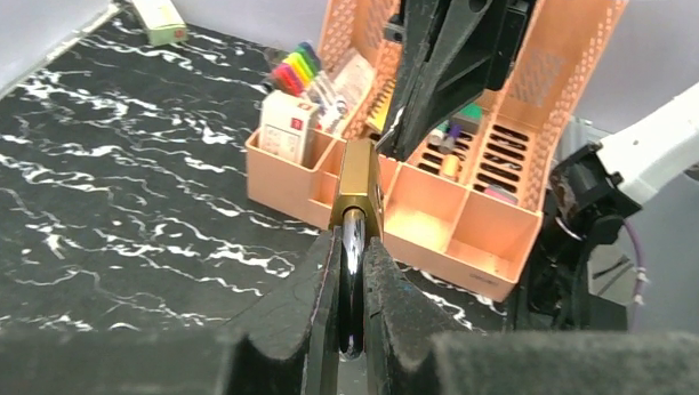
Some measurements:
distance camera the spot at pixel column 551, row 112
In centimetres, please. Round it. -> 69 centimetres
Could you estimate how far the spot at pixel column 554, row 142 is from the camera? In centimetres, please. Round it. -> 61 centimetres
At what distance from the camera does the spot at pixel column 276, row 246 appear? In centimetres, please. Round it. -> 57 centimetres
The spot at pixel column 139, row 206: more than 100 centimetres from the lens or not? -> No
